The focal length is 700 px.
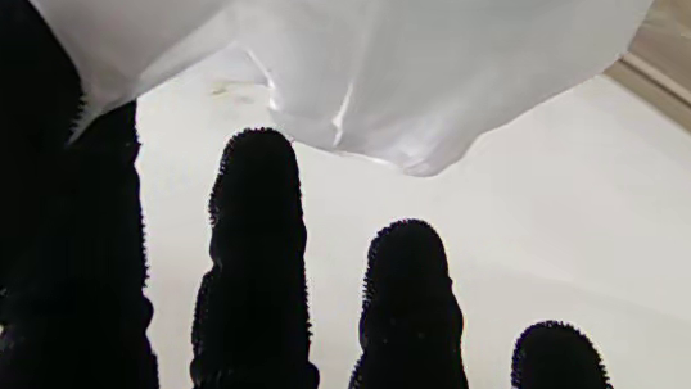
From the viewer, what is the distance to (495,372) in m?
0.580

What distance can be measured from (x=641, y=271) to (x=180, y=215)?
1.336 ft

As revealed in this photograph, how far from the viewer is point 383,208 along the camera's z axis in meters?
0.641

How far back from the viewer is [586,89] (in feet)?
2.017

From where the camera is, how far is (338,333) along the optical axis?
62.2 cm

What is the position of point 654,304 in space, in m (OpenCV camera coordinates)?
(0.215, 0.077, 0.563)

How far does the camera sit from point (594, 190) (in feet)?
1.952

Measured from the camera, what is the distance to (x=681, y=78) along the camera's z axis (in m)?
0.482

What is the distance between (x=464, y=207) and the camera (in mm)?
620

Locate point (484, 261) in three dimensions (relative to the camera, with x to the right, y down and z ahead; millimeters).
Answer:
(107, 52, 604)

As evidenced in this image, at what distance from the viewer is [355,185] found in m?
0.655

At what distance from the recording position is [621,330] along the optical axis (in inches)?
22.22

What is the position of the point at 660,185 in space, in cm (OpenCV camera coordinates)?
(23.0, -0.9, 58.1)
